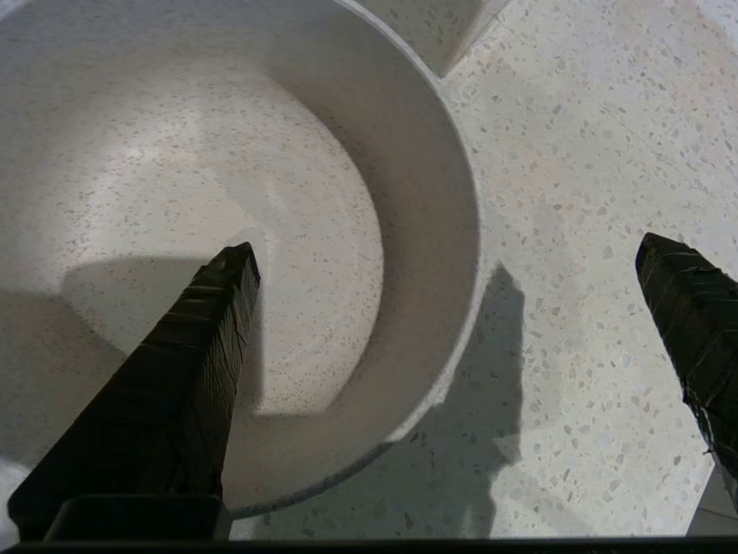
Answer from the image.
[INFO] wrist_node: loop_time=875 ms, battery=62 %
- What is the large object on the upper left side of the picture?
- It is a round, speckled, off-white bowl.
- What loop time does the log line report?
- 875 ms
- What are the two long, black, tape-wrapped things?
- Gripper fingers
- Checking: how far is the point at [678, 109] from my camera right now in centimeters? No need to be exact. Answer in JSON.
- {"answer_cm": 23}
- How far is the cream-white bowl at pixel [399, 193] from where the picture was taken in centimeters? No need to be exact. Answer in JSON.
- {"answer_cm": 16}
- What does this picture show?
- A speckled, light-coloured round bowl sits on a pale speckled countertop, with two black gripper fingers reaching into view, one of them over the bowl.
